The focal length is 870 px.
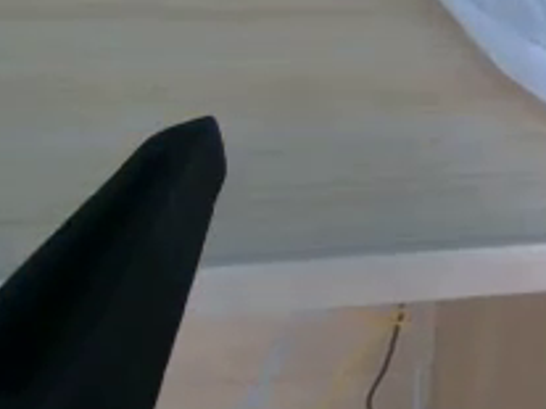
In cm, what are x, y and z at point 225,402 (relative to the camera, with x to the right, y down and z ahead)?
(-5.0, 23.8, 108.7)

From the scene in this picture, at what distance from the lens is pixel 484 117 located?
9.21 inches

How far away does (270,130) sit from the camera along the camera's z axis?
0.235 metres

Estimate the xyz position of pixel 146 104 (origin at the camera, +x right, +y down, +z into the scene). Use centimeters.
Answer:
(-3.2, -2.7, 24.6)

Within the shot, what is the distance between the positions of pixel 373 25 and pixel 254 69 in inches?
1.66

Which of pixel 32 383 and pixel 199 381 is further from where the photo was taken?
pixel 199 381

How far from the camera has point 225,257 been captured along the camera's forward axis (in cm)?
20.3

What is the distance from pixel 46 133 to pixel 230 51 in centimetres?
5.6

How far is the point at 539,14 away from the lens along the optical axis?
23.4cm

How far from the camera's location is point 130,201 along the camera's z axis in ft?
0.363

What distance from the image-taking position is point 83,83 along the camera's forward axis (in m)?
0.254

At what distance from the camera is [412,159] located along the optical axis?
0.222 metres

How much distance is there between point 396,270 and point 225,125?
0.216ft

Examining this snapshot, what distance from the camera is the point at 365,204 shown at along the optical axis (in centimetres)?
21.1

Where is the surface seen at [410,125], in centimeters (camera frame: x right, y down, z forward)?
(3.7, -2.1, 23.4)

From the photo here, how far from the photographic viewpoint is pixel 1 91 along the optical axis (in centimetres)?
25.3

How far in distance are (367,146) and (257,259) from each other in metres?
0.047
